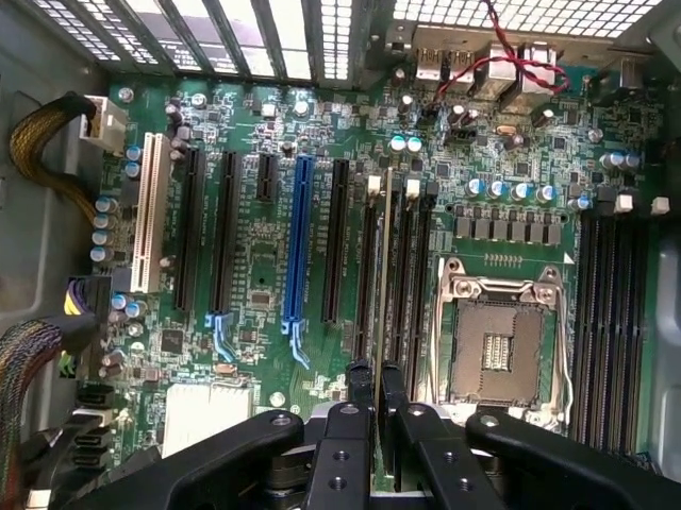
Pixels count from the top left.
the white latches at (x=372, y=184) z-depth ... 22.0 centimetres
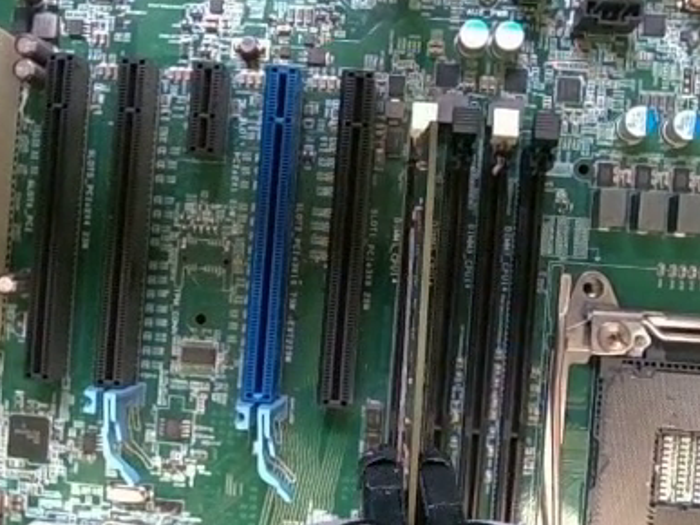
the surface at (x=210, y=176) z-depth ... 20.2 centimetres
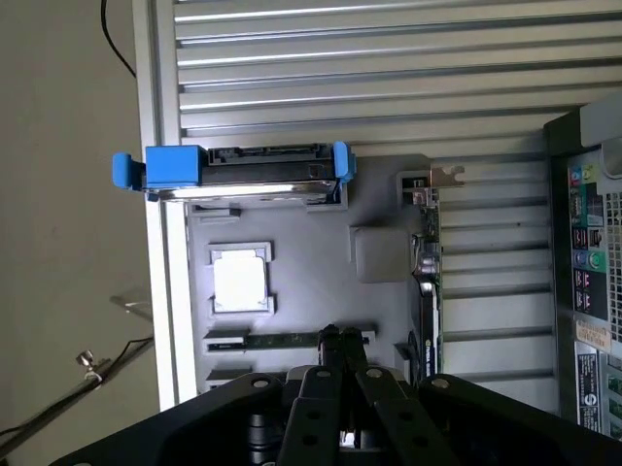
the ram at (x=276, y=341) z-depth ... 33.3 centimetres
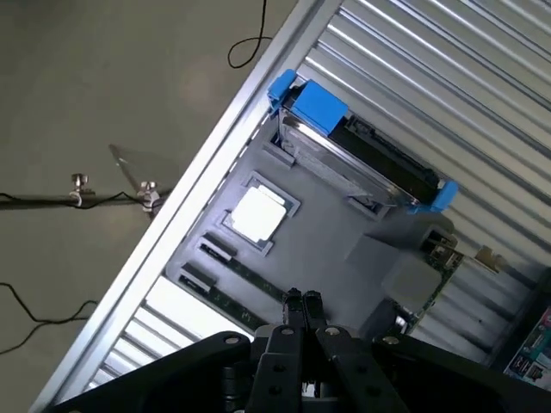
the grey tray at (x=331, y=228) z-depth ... 33.5 centimetres
